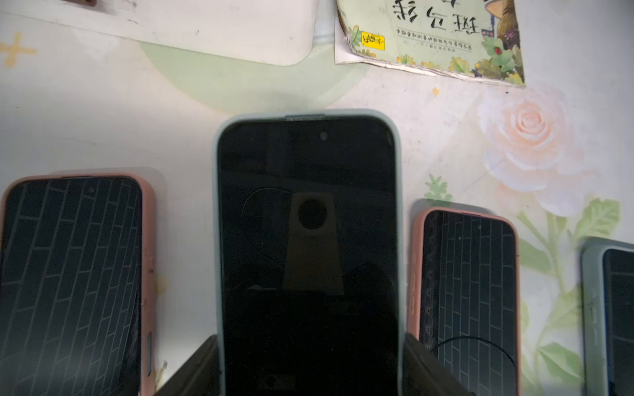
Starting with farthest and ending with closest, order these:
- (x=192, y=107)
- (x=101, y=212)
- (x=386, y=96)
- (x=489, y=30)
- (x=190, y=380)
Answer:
(x=489, y=30) > (x=386, y=96) > (x=192, y=107) > (x=101, y=212) > (x=190, y=380)

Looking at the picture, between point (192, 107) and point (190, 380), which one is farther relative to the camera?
point (192, 107)

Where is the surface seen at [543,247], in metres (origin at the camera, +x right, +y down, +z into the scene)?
(0.182, 0.026, 0.173)

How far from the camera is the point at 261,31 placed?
15.1 cm

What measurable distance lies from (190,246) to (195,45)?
0.13m

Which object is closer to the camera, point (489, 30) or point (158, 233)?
point (158, 233)

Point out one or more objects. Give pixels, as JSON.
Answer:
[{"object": "blue-cased phone", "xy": [309, 206]}]

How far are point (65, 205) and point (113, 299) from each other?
5.8 cm

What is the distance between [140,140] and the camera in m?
0.14

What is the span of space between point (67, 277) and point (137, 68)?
0.415ft

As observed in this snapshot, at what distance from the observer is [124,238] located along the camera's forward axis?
0.417 ft

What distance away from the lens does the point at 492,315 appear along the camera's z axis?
0.488 ft

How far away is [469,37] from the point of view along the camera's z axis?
0.19 metres

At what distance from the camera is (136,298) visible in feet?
0.40

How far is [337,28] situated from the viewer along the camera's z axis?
0.535 ft

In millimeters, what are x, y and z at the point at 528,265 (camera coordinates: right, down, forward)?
(167, 38, 169)

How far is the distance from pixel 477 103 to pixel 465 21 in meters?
0.07

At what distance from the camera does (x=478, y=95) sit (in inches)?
7.22
